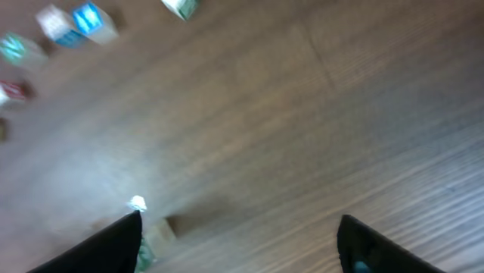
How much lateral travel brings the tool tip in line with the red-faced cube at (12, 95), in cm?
31.2cm to the left
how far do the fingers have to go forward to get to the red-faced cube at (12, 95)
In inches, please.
approximately 9.9in
